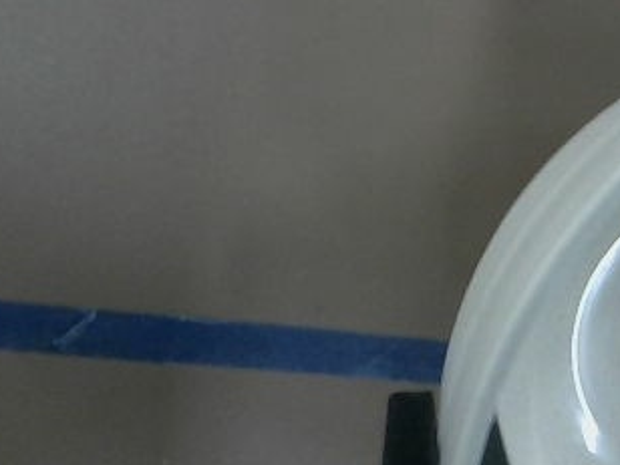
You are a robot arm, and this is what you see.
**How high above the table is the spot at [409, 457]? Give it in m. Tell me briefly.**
It's 0.082m up.

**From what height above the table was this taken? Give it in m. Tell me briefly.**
It's 0.195m up.

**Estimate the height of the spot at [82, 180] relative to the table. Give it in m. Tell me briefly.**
It's 0.000m up.

